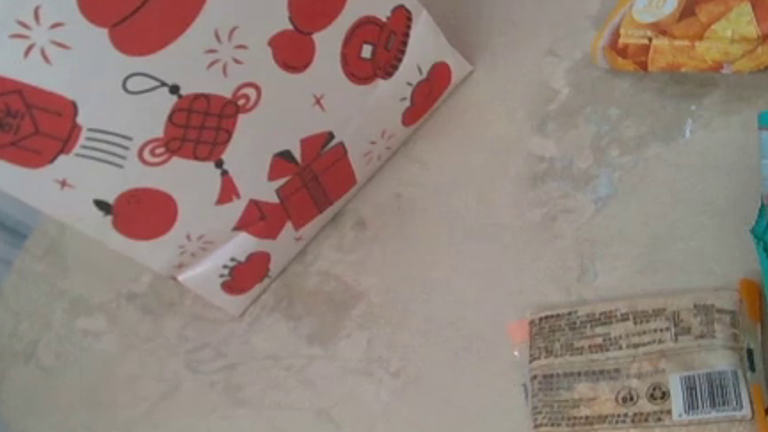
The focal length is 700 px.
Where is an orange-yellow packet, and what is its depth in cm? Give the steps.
Pixel: (644, 384)
Endpoints: (533, 414), (763, 381)
Span in the image = sqrt((763 - 533)^2 + (414 - 381)^2) = 232 px
Physical span ≈ 8.1 cm
Distance = focal length * physical span / span in the image = 700 * 8.1 / 232 = 24.4 cm
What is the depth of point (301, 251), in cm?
43.5
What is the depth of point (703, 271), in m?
0.281
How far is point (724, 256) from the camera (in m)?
0.278
